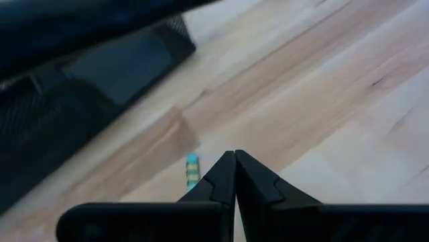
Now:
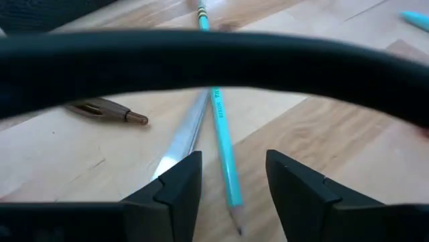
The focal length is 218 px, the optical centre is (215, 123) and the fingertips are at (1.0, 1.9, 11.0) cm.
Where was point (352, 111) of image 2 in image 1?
out of view
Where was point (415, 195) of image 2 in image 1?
out of view
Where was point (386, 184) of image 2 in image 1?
out of view
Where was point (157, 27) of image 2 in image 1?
[133, 193]
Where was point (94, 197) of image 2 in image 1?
out of view
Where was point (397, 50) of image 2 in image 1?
out of view
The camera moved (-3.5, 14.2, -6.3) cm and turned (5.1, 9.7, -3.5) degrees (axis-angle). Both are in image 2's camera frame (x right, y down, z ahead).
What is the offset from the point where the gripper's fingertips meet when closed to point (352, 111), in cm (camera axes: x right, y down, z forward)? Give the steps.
In image 1: out of view, so can't triangulate
Estimated depth ≈ 14.7 cm
Right of the camera = (x - centre x) · depth / focal length = (352 - 215) · 14.7 / 218 = 9.2 cm
Down from the camera = (y - centre y) · depth / focal length = (111 - 123) · 14.7 / 218 = -0.8 cm
Offset = (right, down, depth) - fingertips = (9.2, -0.8, 14.7) - (1.0, 1.9, 11.0) = (8.2, -2.7, 3.7) cm
Between the fingers? no
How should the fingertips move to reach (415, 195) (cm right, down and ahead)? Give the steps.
In image 1: out of view, so can't triangulate
Estimated depth ≈ 11.7 cm
Right of the camera ≈ 10.9 cm
Down from the camera ≈ 3.9 cm
Offset = (right, down, depth) - fingertips = (10.9, 3.9, 11.7) - (1.0, 1.9, 11.0) = (9.9, 2.0, 0.7) cm
Between the fingers? no
